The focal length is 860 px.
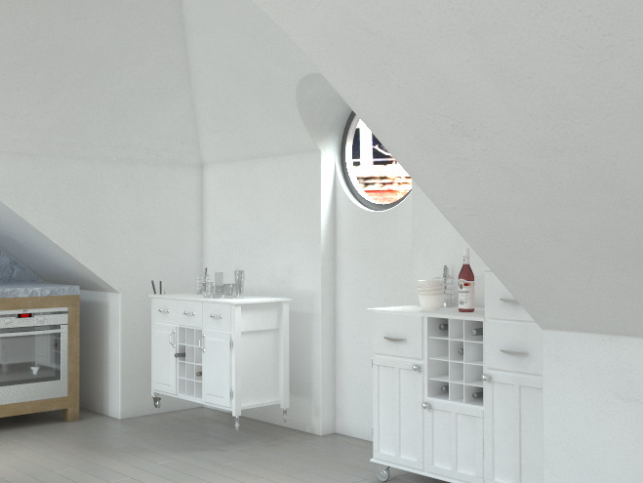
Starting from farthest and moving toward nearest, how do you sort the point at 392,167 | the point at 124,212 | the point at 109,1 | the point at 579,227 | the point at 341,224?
the point at 392,167, the point at 124,212, the point at 341,224, the point at 109,1, the point at 579,227

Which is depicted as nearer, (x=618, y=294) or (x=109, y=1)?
(x=618, y=294)

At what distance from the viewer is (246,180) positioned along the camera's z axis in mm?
6312

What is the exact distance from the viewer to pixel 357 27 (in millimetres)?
2502

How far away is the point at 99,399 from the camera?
6.48m

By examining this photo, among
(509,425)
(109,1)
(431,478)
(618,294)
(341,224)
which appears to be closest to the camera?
(618,294)

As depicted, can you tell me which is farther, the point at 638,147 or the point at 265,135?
the point at 265,135

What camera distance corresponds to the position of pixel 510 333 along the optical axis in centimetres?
396

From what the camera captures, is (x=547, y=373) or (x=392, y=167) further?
(x=392, y=167)

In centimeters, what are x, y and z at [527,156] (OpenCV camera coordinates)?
(63, -26, 265)

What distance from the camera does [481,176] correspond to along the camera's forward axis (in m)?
2.85

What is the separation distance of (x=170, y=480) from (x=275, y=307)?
137cm

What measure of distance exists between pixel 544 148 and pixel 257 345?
3.24m

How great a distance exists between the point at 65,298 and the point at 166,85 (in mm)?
1675

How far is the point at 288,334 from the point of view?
5.61 meters

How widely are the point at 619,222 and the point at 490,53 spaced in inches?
30.0

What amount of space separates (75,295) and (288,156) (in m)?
1.82

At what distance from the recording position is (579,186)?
2.66 meters

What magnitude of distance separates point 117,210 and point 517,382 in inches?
134

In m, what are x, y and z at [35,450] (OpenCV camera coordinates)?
(-1.75, 1.28, 5.31)

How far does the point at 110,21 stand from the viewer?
16.9ft

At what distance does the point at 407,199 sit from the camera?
5.31m

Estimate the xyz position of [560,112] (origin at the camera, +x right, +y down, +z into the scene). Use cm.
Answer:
(67, -36, 241)
